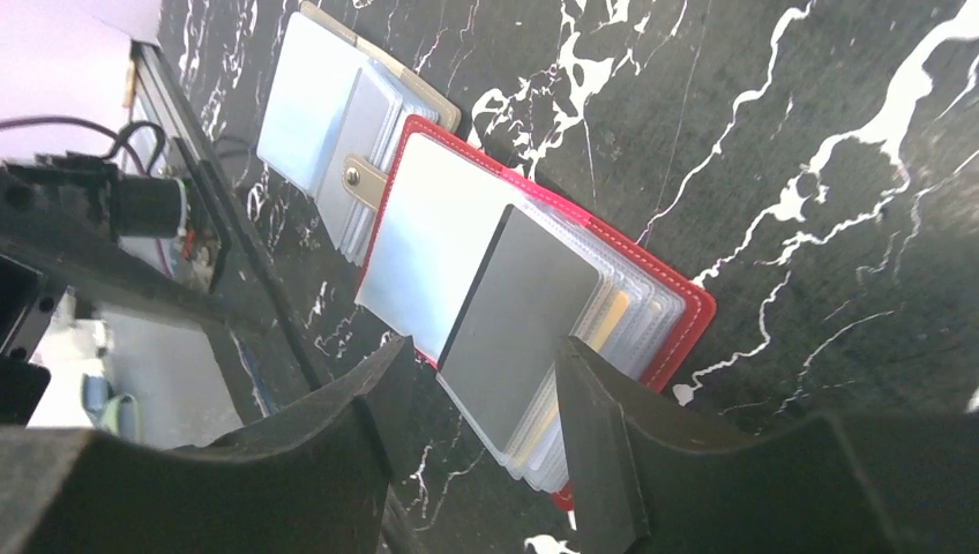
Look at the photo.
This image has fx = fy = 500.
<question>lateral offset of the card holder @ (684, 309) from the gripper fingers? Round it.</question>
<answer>right 7 centimeters</answer>
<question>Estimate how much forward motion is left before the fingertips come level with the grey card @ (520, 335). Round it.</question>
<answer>3 centimeters</answer>
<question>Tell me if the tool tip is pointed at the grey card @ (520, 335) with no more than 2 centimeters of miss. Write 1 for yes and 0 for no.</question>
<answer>0</answer>
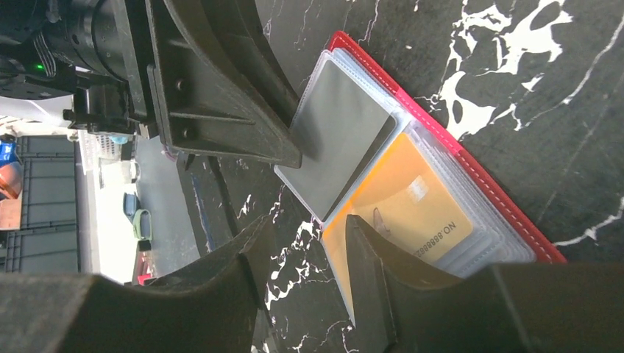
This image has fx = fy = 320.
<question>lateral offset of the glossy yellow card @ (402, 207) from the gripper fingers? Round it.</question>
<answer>right 4 centimeters</answer>
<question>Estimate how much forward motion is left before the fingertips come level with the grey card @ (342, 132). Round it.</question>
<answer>5 centimeters</answer>
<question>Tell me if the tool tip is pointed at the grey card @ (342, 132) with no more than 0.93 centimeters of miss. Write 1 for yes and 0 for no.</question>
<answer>0</answer>
